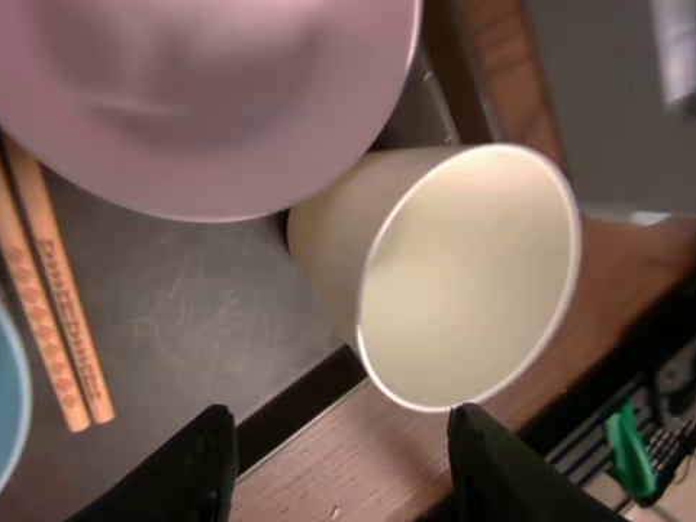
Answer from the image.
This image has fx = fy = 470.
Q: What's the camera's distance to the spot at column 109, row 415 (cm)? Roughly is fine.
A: about 18 cm
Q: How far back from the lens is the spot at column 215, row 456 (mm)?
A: about 86 mm
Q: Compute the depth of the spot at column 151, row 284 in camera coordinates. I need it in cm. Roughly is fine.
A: about 17 cm
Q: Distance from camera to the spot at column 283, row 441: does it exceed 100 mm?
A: yep
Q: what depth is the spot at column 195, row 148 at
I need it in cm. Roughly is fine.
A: about 16 cm
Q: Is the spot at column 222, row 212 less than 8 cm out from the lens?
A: nope
